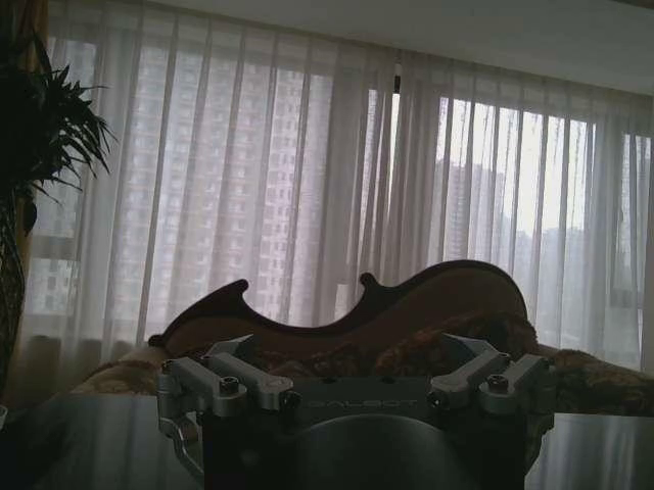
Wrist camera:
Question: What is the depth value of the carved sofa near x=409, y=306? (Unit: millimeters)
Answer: around 1745mm

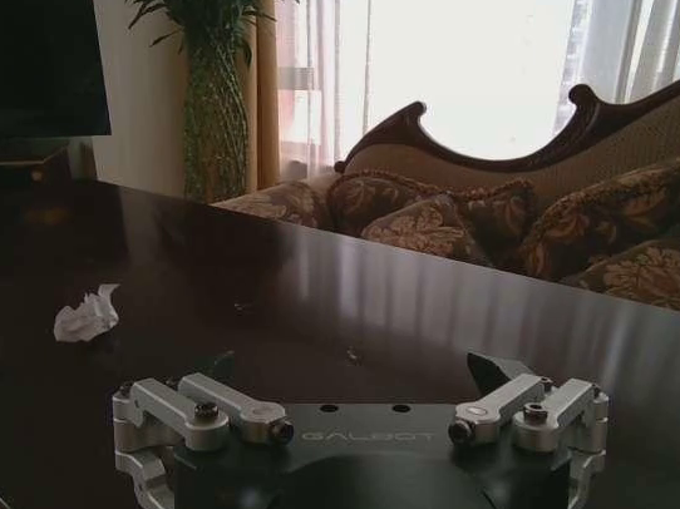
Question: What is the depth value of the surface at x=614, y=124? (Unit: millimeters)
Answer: around 1455mm

